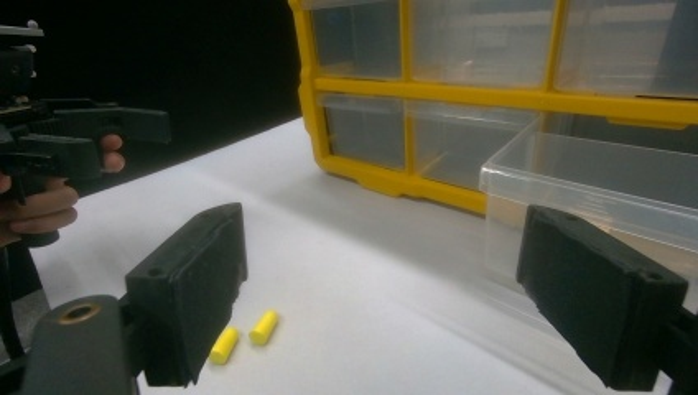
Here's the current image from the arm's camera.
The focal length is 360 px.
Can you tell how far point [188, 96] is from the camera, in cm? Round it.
55 cm.
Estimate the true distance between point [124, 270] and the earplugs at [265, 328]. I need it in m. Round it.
0.18 m.
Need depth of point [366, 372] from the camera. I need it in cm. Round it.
21 cm.
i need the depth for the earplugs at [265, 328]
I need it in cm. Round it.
24 cm.
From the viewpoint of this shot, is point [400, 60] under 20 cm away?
No.
